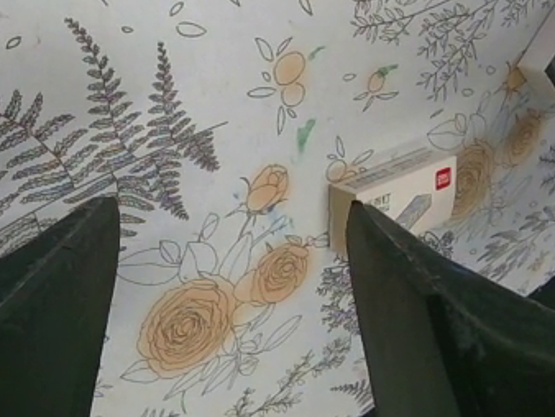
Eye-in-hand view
Side offset from my fingertips to the small white staple box at x=409, y=187? Tell me briefly.
=> About 6.7 centimeters right.
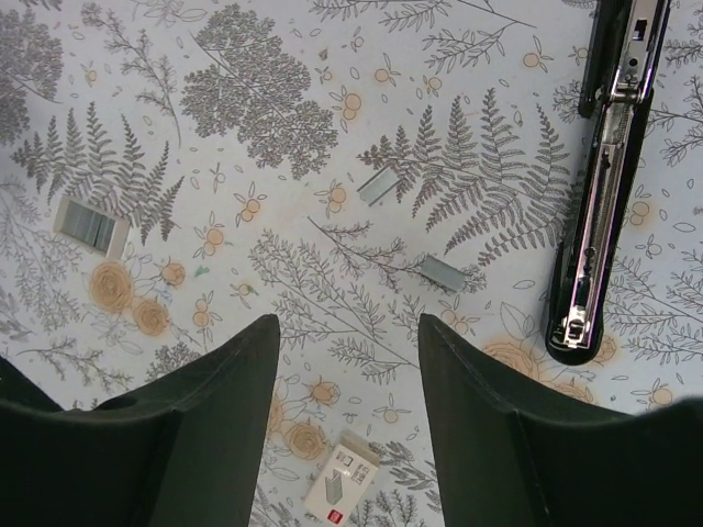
Side offset from my fingertips to the stapler? Tell me briefly.
=> About 13.8 centimeters right.
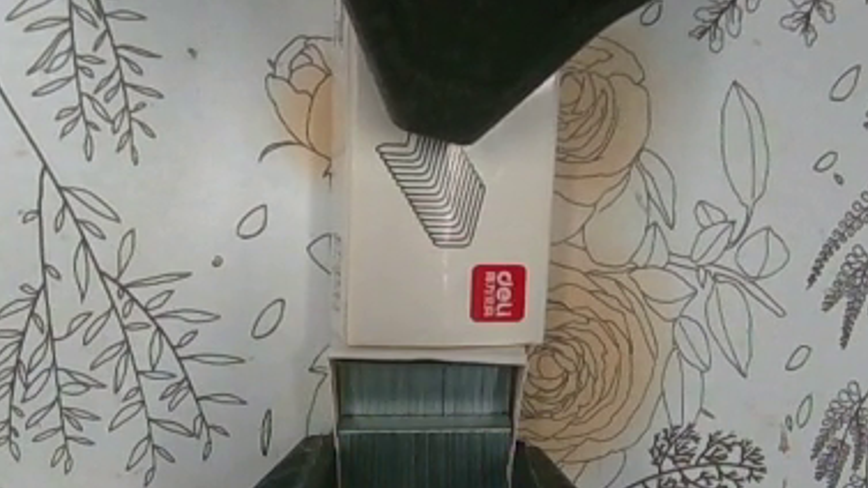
Side offset from my fingertips to the small white staple box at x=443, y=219? Tell me briefly.
=> About 0.3 centimeters right.
